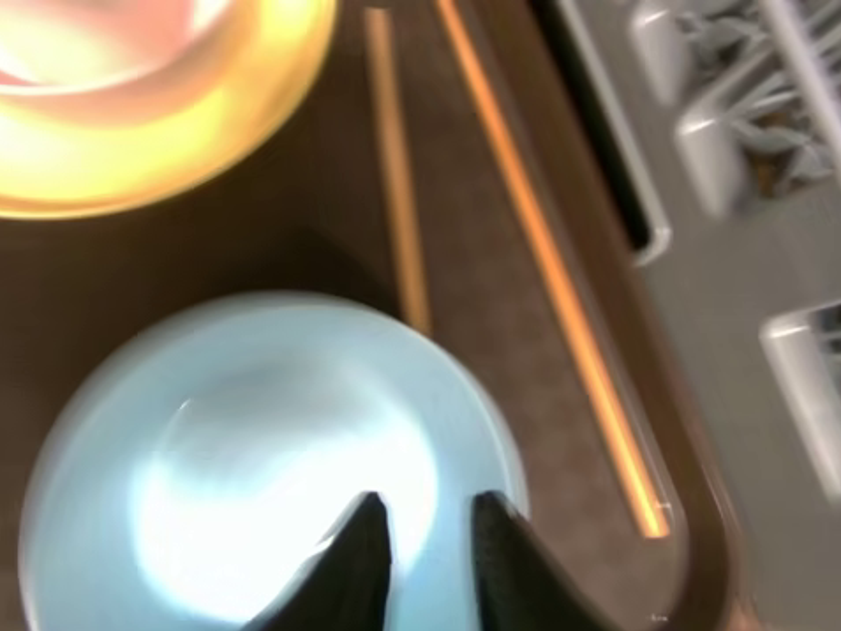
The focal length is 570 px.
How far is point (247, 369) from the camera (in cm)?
19.0
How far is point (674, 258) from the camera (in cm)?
20.3
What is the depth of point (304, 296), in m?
0.205
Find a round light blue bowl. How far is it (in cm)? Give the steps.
Location: (281, 404)
Endpoints: (37, 463), (519, 463)
Size in pixels = 519 - 37 = 482 px
True size ≈ 16.0 cm
Distance from the camera = focal length · true size / size in pixels = 570 · 16.0 / 482 = 18.9 cm
